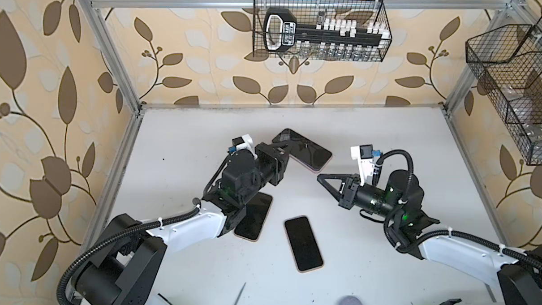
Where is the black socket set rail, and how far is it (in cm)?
(282, 32), 85.1 cm
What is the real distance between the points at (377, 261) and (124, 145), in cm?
92.0
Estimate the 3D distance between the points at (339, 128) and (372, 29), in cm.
43.0
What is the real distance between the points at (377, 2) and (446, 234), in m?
0.641
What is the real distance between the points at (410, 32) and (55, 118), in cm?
103.7
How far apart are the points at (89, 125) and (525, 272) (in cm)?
105.1
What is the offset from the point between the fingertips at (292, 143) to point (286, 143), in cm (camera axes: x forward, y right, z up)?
-1.1, -1.5, 0.1
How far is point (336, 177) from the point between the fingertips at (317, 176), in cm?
5.2
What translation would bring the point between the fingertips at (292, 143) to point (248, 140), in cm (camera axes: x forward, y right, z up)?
-1.1, -10.8, 0.8
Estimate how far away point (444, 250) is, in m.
0.576
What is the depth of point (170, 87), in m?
1.206
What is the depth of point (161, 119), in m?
1.227
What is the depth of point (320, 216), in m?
0.939
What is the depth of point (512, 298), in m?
0.446
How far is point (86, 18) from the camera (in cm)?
96.2
